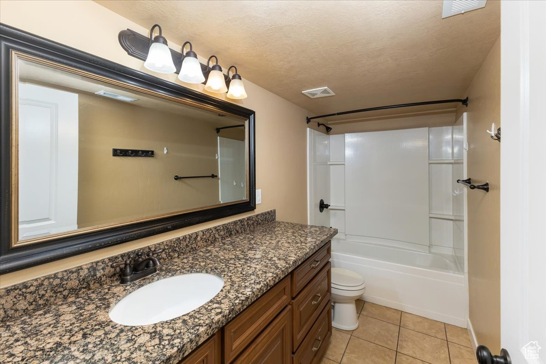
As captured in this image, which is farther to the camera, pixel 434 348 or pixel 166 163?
pixel 434 348

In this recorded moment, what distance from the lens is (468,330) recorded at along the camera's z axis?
2.05 metres

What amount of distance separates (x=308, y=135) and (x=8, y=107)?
2502mm

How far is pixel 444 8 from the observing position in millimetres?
1025

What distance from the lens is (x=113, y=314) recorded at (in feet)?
2.80

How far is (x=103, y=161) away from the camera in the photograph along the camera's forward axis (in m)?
1.04

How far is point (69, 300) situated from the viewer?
0.88m

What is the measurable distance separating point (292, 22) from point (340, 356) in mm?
2329

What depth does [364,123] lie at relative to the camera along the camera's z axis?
3.35 m

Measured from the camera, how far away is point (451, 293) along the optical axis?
217 centimetres

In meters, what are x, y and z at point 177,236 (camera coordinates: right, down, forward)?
(-0.55, 0.32, 1.33)

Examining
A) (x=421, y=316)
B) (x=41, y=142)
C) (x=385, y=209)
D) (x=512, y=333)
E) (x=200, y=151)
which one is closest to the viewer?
(x=512, y=333)

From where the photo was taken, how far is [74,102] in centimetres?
95

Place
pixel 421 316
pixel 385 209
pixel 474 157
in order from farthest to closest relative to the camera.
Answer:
pixel 385 209 → pixel 421 316 → pixel 474 157

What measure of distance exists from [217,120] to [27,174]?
1.02 m

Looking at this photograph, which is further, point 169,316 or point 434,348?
point 434,348

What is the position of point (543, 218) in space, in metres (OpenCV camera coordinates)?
(0.50, 0.07, 0.42)

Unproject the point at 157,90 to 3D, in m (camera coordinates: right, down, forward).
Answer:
(-0.62, -0.49, 1.22)

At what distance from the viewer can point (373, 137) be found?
10.5 ft

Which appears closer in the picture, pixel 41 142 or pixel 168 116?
pixel 41 142

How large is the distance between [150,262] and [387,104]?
2.73m

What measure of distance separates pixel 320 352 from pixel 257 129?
1.80m

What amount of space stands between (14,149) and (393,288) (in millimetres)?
2982
